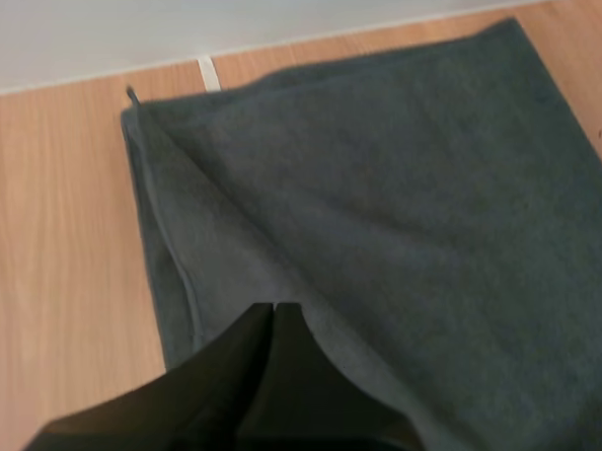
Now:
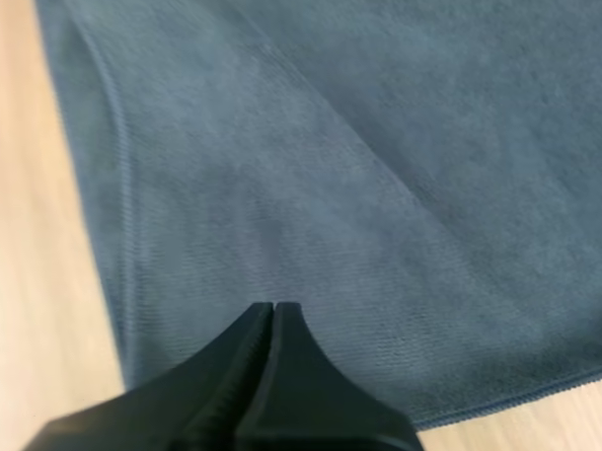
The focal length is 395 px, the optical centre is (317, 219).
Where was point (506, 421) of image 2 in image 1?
out of view
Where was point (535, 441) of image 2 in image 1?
out of view
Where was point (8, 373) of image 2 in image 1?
out of view
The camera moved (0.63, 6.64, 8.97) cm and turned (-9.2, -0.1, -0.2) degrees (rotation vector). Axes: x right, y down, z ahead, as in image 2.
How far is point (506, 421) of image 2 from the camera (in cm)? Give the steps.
Match in image 1: out of view, so can't triangulate
Depth ≈ 19.1 cm
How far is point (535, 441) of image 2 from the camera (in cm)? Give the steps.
Match in image 1: out of view, so can't triangulate
Depth ≈ 19.1 cm
